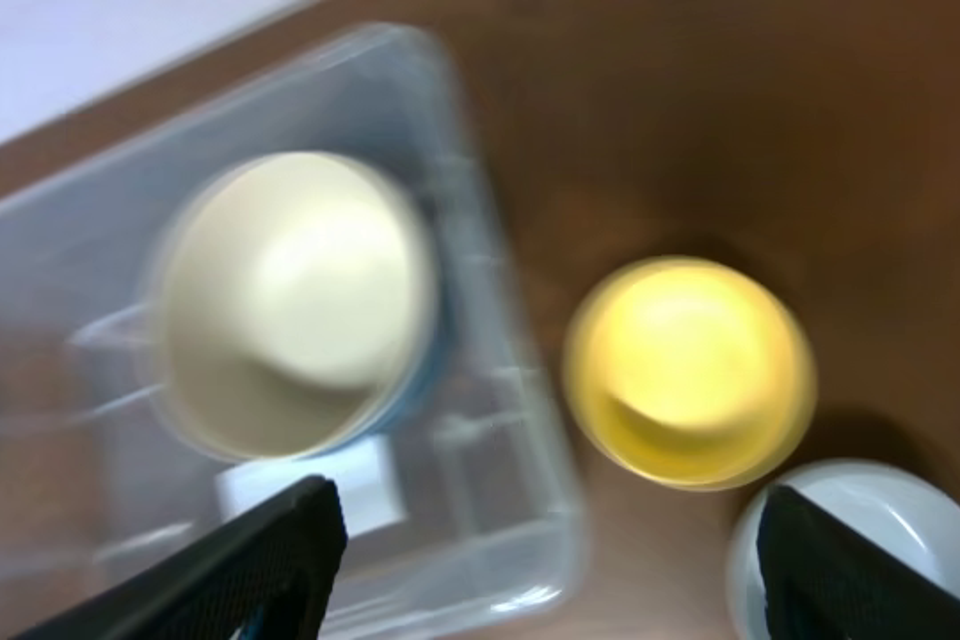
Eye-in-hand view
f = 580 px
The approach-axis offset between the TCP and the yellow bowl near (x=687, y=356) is 0.236 m.
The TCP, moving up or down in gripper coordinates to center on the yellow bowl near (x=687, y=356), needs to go 0.095 m down.
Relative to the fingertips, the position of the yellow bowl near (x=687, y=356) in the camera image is higher.
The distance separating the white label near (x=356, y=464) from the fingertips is 0.322 m.
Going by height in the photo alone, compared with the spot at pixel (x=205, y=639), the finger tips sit higher.
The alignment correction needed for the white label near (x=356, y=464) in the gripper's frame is 0.126 m left and 0.178 m down.
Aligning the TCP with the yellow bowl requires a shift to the right.
